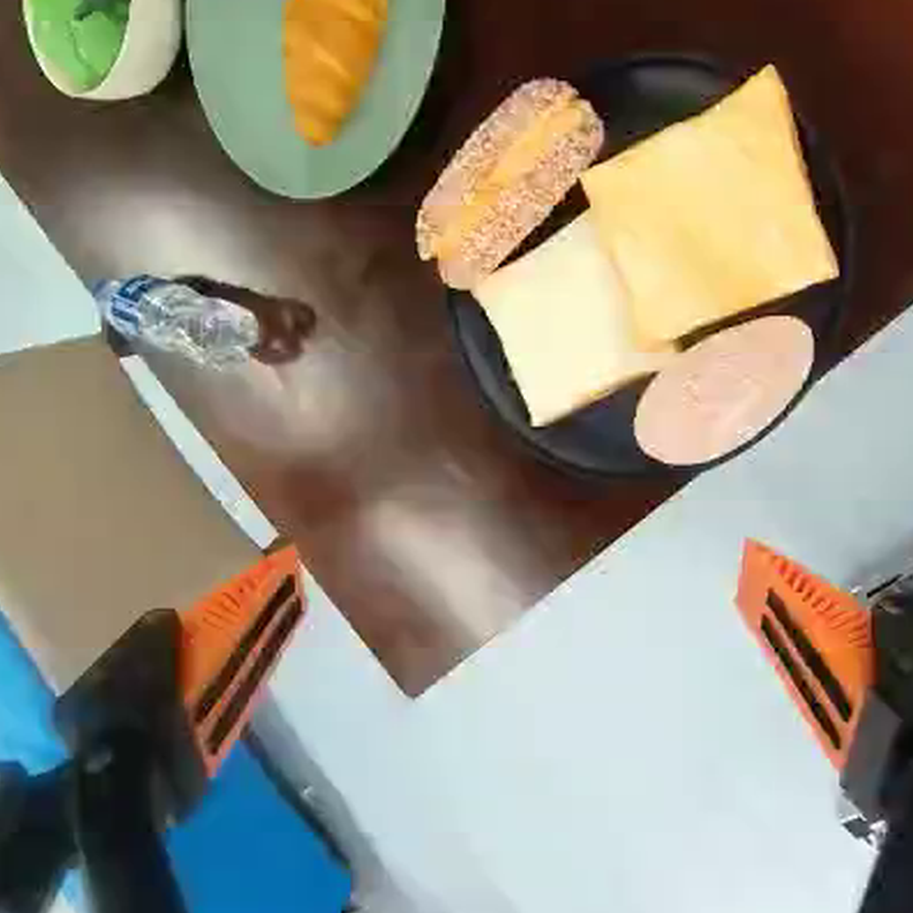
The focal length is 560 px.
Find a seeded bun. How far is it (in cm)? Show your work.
Pixel: (510, 180)
Edge pixels: (433, 262), (579, 95)
Size in pixels = √((579 - 433)² + (262 - 95)²) = 222 px
True size ≈ 12.6 cm
Distance = focal length · true size / size in pixels = 560 · 12.6 / 222 = 31.8 cm
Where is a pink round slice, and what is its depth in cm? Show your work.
Pixel: (727, 393)
Edge pixels: (634, 437), (811, 349)
Size in pixels = √((811 - 634)² + (437 - 349)²) = 198 px
True size ≈ 10.7 cm
Distance = focal length · true size / size in pixels = 560 · 10.7 / 198 = 30.3 cm
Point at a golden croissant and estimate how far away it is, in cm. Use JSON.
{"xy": [333, 31], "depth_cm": 37.2}
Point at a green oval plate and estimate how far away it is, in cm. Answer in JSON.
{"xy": [234, 17], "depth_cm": 43.9}
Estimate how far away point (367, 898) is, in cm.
195.4
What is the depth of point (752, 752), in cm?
121.6
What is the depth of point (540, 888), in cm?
159.1
